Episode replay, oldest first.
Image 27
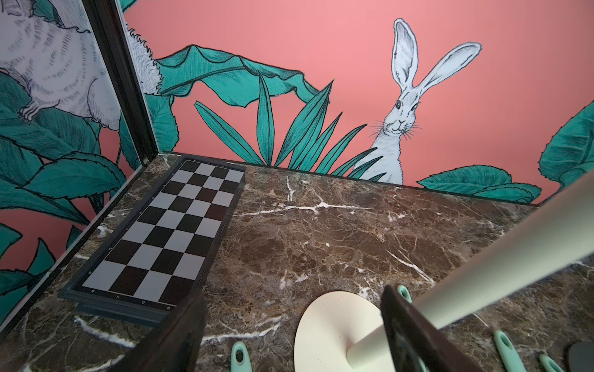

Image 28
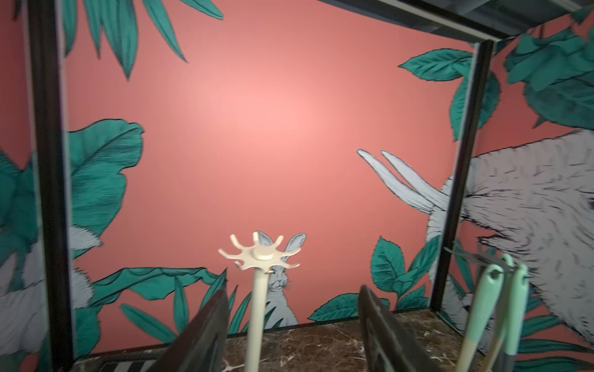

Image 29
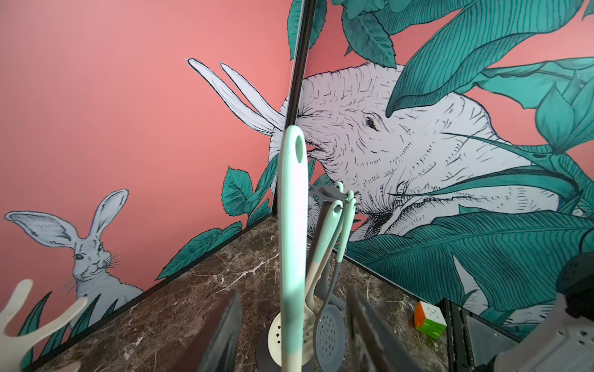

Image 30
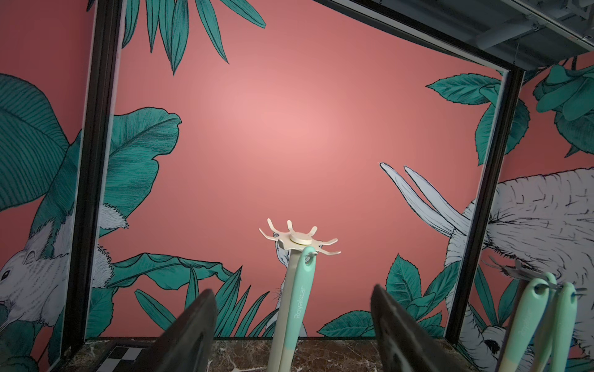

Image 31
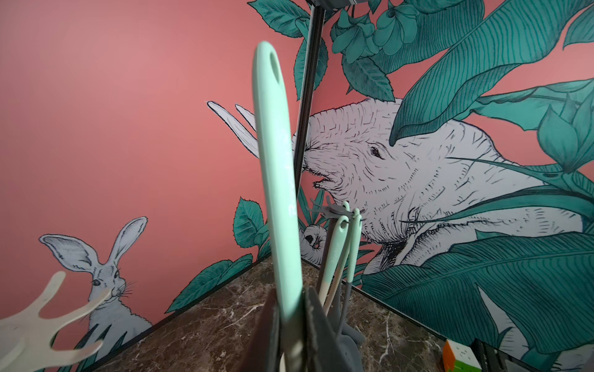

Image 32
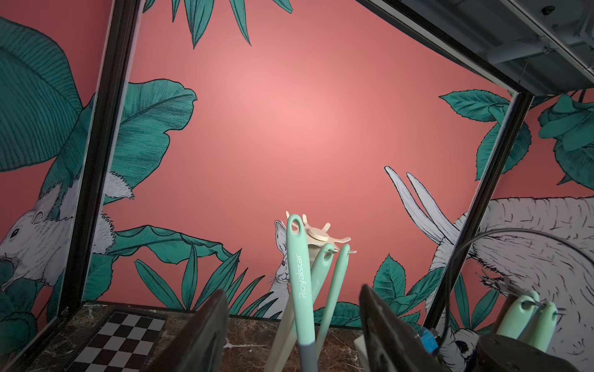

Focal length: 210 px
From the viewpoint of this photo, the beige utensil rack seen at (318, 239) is 0.250 m away.
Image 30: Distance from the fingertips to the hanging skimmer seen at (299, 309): 0.143 m.
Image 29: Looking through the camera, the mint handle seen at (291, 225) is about 0.063 m away.
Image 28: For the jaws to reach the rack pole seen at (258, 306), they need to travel 0.040 m to the left, 0.157 m down and 0.101 m forward.
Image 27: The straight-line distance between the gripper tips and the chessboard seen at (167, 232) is 0.248 m.
